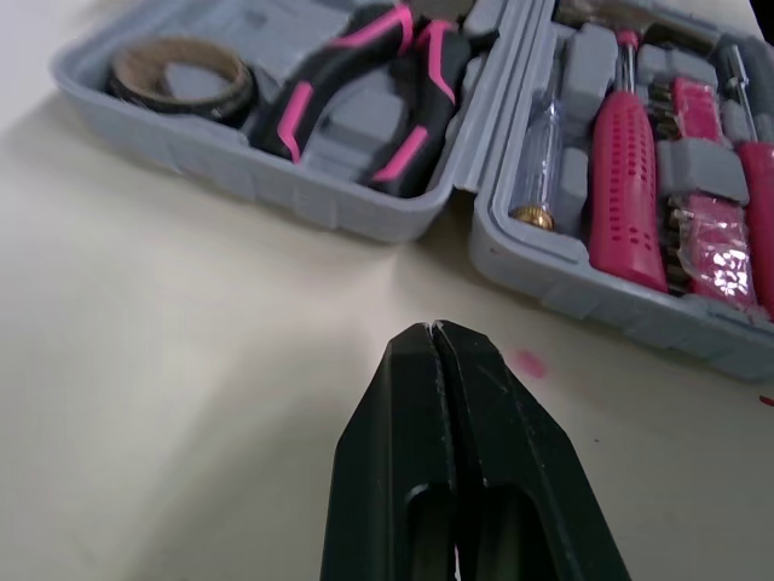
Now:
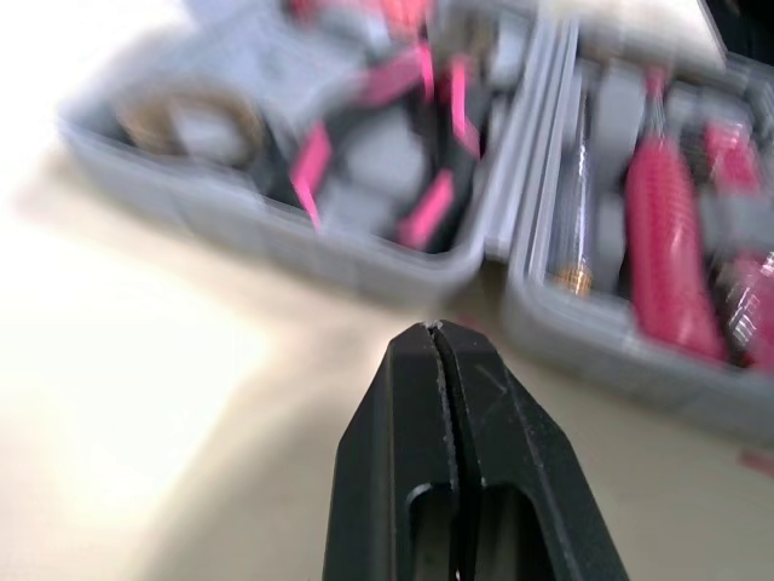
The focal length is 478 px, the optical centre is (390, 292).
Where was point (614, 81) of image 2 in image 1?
[589, 36]
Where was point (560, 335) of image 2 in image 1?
[520, 266]
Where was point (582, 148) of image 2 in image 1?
[553, 98]
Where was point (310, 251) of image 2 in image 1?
[293, 191]
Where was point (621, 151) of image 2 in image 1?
[590, 102]
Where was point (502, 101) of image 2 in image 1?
[479, 58]
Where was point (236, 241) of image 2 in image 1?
[226, 185]
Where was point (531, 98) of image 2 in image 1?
[504, 53]
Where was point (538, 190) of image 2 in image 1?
[506, 137]
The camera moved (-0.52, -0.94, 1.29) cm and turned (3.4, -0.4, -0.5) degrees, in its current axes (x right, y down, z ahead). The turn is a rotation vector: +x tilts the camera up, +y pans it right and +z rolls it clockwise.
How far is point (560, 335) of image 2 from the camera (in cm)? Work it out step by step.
Same point in image 1: (520, 266)
Lens distortion: small
Corrected for the turn = (520, 266) rotated by (-3.4, 0.4, 0.5) degrees = (524, 296)
Parallax in y = 296 - 335 = -39 px
Pixels from centre = 296 - 292 = 4 px
Depth = (focal length · move down - pixels from centre · move ahead) / parallax = (478 · (-0.94) - 4 · 1.29) / (-39) = (-449.32 - 5.16) / (-39) = -454.48 / (-39) = 11.7 cm
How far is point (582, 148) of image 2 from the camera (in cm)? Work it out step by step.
Same point in image 1: (553, 98)
Lens distortion: small
Corrected for the turn = (553, 98) rotated by (-3.4, 0.4, 0.5) degrees = (555, 131)
Parallax in x = 555 - 582 = -27 px
Pixels from centre = 555 - 390 = 165 px
Depth = (focal length · move right - pixels from centre · move ahead) / parallax = (478 · (-0.52) - 165 · 1.29) / (-27) = (-248.56 - 212.85) / (-27) = -461.41 / (-27) = 17.1 cm
